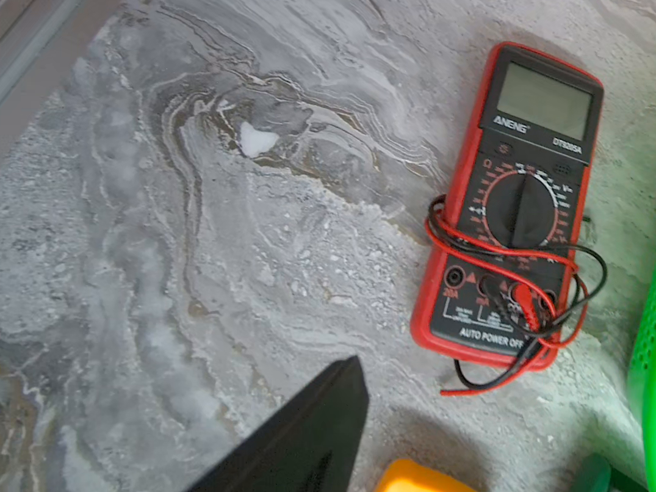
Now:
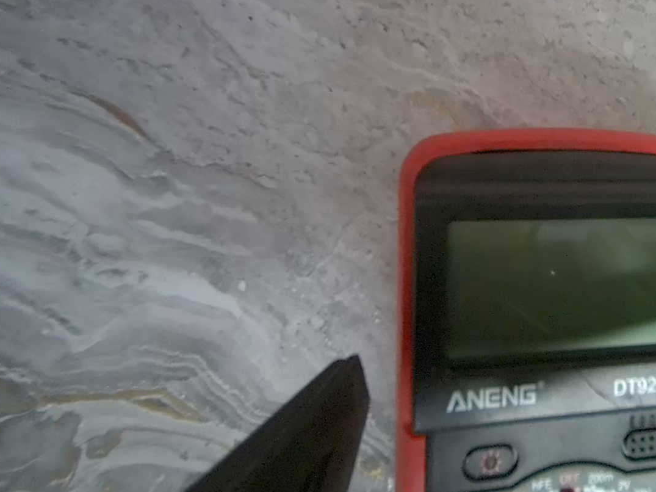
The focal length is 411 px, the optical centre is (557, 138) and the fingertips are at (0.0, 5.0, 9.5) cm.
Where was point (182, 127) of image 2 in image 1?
[397, 19]
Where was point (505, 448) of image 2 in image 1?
[510, 146]
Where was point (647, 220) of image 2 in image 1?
[576, 90]
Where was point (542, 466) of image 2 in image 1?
[522, 159]
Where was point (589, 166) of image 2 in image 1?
[559, 66]
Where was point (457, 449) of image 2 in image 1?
[493, 138]
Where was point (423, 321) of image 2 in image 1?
[490, 91]
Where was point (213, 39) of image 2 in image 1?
out of view
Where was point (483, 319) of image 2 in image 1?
[512, 98]
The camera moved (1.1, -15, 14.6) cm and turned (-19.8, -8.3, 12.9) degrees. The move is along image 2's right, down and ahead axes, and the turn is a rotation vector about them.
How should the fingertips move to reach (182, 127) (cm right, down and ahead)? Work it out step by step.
In image 1: (397, 19)
Lens distortion: small, but non-square pixels can throw off triangulation
Depth by eye ≈ 12.1 cm
Right of the camera = (x - centre x) × depth / focal length = (182 - 557) × 12.1 / 411 = -11.0 cm
Down from the camera = (y - centre y) × depth / focal length = (127 - 138) × 12.1 / 411 = -0.3 cm
Offset = (right, down, depth) - fingertips = (-11.0, -0.3, 12.1) - (0.0, 5.0, 9.5) = (-11.0, -5.3, 2.6) cm
Between the fingers? no
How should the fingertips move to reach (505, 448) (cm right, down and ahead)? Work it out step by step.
In image 1: (510, 146)
Lens distortion: small
Without the rotation = (510, 146) rotated by (19.8, 8.3, -12.9) degrees = (555, 5)
Disparity in y = 5 - 448 = -443 px
Pixels from centre = 5 - 138 = -133 px
Depth = (focal length × move down - pixels from centre × move ahead) / disparity = (411 × (-15) - (-133) × 14.6) / (-443) = (-6165 - (-1941.8)) / (-443) = -4223.2 / (-443) = 9.5 cm
Right of the camera ≈ -1.2 cm
Down from the camera ≈ 6.7 cm
Offset = (right, down, depth) - fingertips = (-1.2, 6.7, 9.5) - (0.0, 5.0, 9.5) = (-1.2, 1.7, 0.0) cm
Between the fingers? maybe
